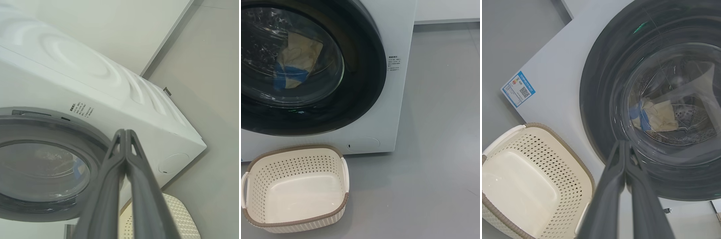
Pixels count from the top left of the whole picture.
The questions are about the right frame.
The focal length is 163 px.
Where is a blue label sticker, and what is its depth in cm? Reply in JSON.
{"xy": [518, 88], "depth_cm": 37.9}
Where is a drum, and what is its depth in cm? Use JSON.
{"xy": [691, 119], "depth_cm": 35.4}
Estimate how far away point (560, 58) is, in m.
0.321
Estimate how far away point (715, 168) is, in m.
0.363
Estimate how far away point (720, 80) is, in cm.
30.0
